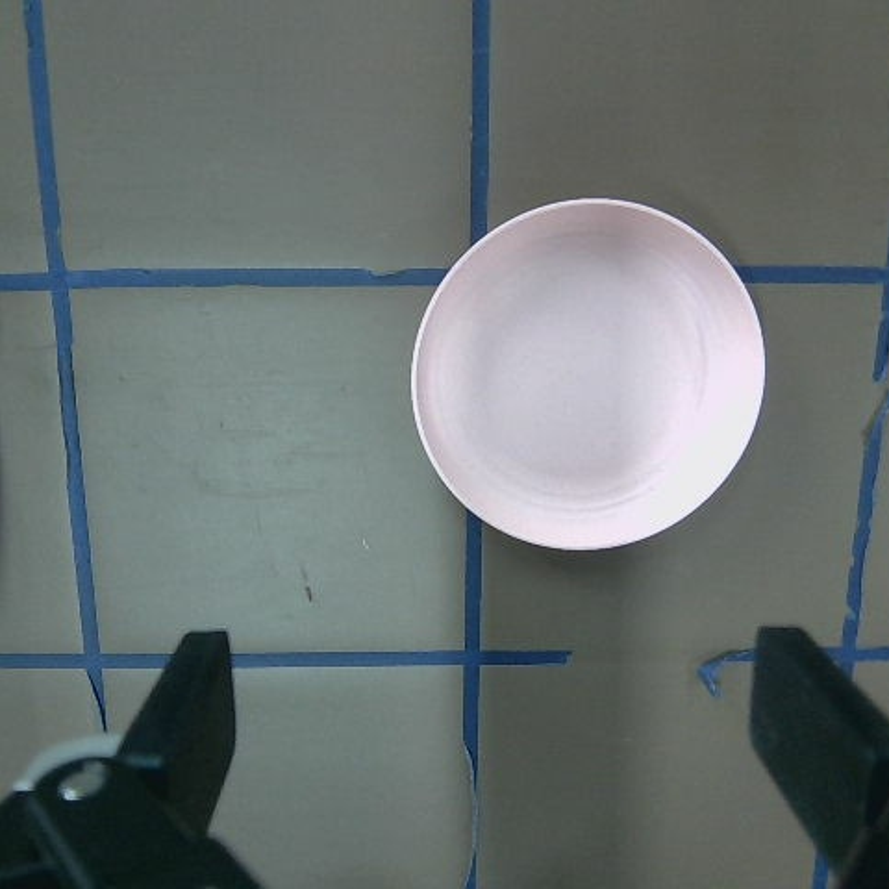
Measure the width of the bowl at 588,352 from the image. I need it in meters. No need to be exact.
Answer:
0.20 meters.
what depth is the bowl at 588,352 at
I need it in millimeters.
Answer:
500 millimeters.
